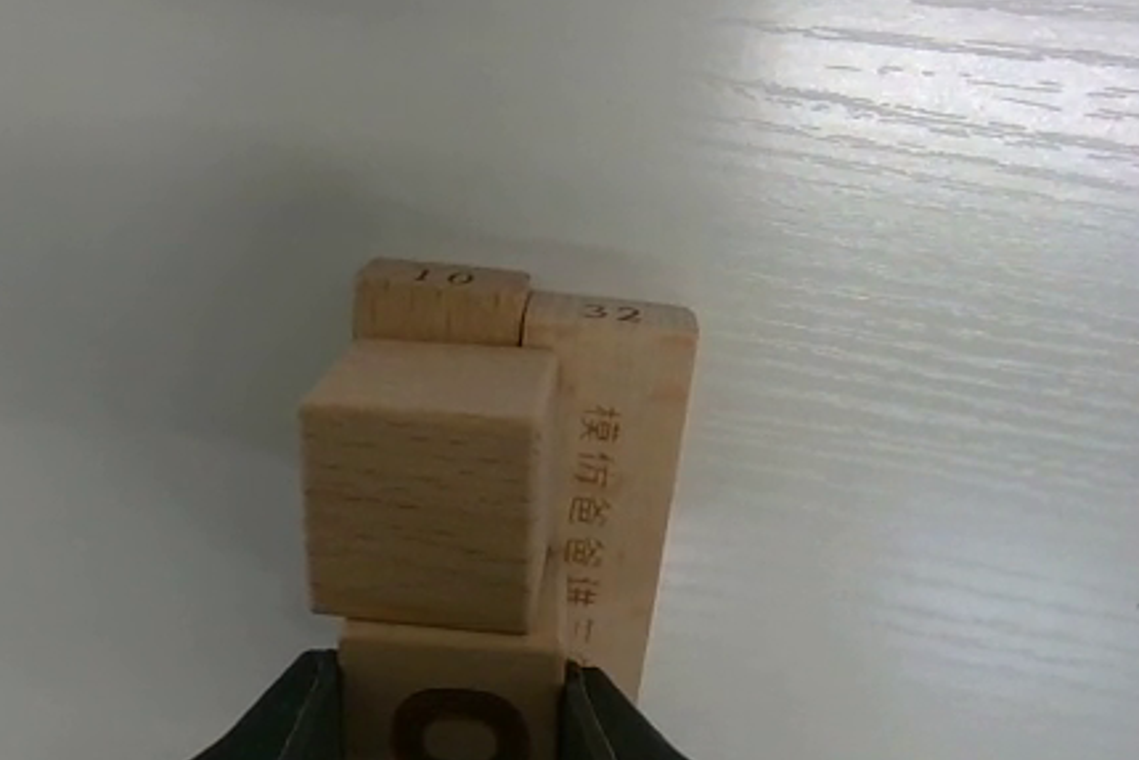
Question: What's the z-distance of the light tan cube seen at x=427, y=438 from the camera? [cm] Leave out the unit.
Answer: 12.5

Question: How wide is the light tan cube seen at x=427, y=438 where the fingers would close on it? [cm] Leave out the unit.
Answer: 3.0

